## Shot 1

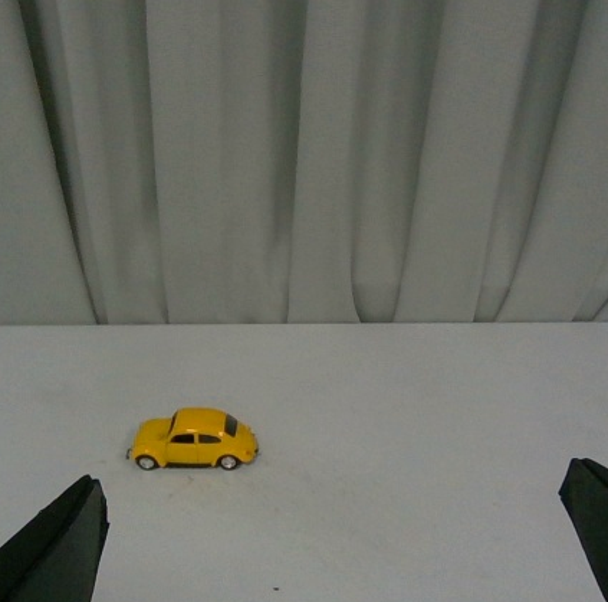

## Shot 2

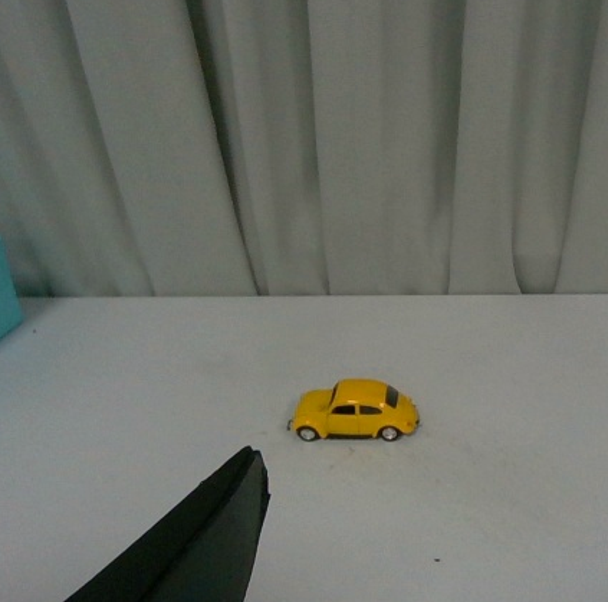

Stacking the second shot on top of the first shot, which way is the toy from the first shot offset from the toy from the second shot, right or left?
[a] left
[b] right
[a] left
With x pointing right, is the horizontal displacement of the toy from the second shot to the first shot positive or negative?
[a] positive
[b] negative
[b] negative
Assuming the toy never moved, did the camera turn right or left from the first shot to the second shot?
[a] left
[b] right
[a] left
